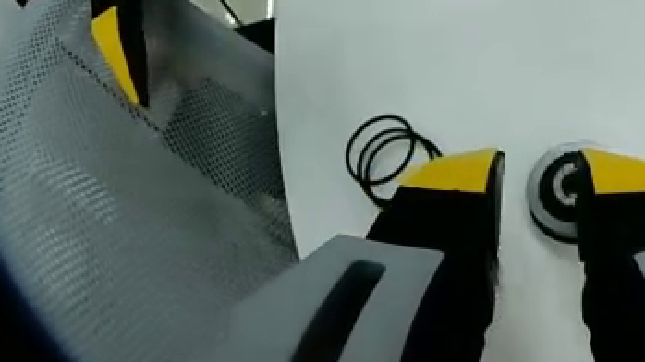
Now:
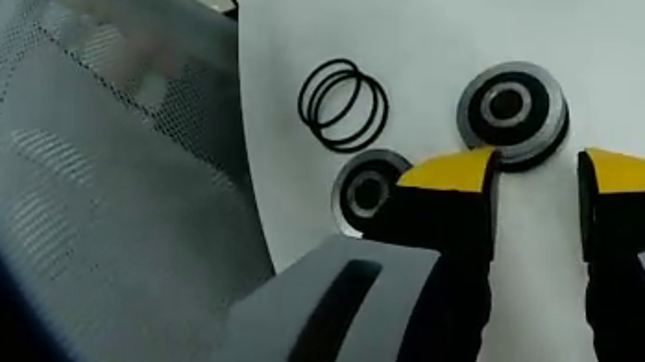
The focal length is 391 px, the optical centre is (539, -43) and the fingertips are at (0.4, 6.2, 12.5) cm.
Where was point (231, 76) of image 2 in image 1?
[265, 110]
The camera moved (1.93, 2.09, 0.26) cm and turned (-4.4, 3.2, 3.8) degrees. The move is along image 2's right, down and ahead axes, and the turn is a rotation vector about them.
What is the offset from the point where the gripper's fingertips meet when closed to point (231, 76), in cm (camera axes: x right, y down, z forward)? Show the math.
Same point in image 1: (265, 110)
Lens distortion: too large to triangulate
Estimated depth ≈ 21.5 cm
Right of the camera ≈ -23.0 cm
Down from the camera ≈ 8.9 cm
Offset = (right, down, depth) - fingertips = (-23.0, 8.9, 21.5) - (0.4, 6.2, 12.5) = (-23.4, 2.7, 9.0) cm
If I closed now, would that point be between the fingertips? no
